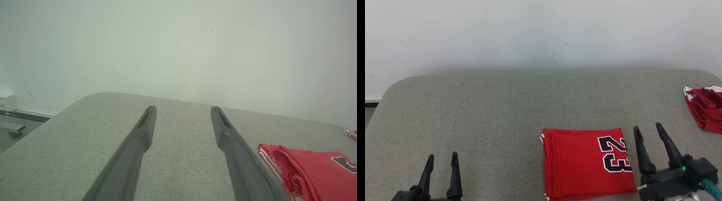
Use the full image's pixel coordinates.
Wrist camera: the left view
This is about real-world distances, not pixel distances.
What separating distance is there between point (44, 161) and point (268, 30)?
31.51 inches

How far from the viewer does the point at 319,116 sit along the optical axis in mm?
714

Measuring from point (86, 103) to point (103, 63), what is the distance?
0.292 metres

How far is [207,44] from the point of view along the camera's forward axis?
576mm

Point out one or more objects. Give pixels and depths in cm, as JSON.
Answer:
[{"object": "jersey", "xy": [309, 170], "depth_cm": 22.1}]

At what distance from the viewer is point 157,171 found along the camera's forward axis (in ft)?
0.731

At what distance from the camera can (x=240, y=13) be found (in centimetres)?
52.7

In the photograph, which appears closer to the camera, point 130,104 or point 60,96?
point 130,104

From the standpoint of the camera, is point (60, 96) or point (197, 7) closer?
point (197, 7)

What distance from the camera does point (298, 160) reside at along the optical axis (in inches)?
9.17

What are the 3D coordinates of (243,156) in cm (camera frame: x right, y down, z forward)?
(3.2, 2.5, 6.7)

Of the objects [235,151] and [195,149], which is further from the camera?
[195,149]

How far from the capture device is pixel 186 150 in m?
0.267

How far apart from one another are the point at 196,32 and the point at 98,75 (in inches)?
19.18

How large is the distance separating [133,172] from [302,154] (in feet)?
1.199

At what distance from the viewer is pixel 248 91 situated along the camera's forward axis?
2.176ft

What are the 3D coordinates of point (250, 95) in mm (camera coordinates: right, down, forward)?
(353, -50, 671)

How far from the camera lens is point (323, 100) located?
0.671m
